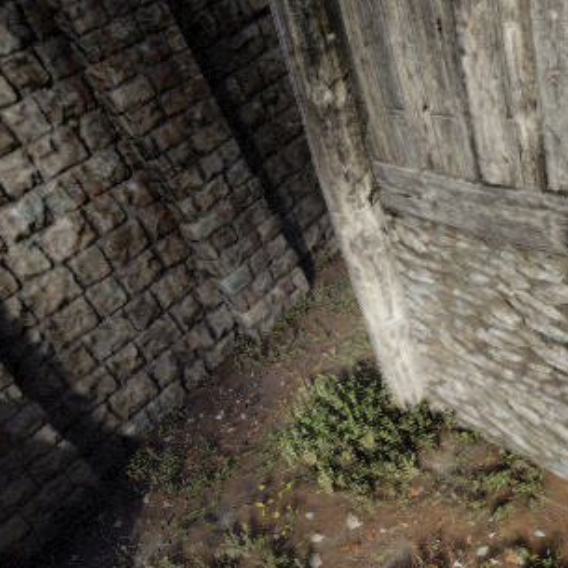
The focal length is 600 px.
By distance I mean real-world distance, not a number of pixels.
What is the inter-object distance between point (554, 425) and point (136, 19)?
6.57 meters

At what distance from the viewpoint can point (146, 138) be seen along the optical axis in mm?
7710

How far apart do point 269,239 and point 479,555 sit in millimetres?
5496

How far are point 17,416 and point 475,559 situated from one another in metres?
5.21

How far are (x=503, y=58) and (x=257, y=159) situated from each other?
254 inches

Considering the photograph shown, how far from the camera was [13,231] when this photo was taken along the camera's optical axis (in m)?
7.20

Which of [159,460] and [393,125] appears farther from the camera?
[159,460]

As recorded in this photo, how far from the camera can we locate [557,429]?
4764mm

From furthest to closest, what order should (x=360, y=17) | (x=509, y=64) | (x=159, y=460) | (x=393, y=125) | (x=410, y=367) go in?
(x=159, y=460) > (x=410, y=367) > (x=393, y=125) > (x=360, y=17) > (x=509, y=64)

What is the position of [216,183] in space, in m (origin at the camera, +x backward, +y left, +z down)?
(-8.49, 0.94, -1.44)

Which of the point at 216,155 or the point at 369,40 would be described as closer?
the point at 369,40

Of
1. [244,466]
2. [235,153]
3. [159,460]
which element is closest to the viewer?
[244,466]

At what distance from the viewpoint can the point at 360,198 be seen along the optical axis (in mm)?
4996

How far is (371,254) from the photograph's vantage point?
5.27 meters

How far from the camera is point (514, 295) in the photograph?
422cm

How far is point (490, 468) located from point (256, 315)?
14.8 ft

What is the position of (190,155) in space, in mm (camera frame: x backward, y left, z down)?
(-8166, 1260, -1766)

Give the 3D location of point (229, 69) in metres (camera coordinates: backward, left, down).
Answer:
(-8.89, 0.80, -3.22)

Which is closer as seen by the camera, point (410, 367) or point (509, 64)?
point (509, 64)

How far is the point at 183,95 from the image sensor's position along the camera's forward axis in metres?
7.99

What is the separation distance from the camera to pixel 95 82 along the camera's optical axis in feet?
24.7

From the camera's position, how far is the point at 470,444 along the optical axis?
5880mm

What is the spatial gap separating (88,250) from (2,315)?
1.28 metres
